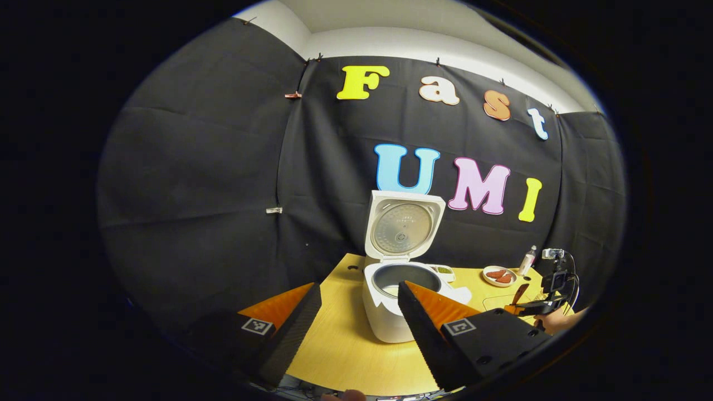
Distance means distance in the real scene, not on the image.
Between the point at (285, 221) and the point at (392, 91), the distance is 103.0 centimeters.
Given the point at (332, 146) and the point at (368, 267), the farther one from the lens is the point at (332, 146).
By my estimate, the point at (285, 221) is 94.2 centimeters from the camera.
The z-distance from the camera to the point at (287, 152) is 89.2 centimeters.
